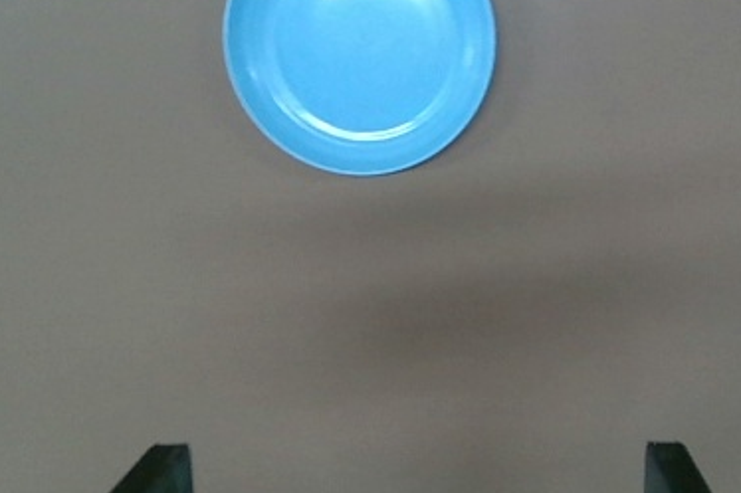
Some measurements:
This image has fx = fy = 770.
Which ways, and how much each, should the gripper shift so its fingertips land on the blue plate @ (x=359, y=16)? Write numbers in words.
three inches left, five inches up, seventeen inches forward
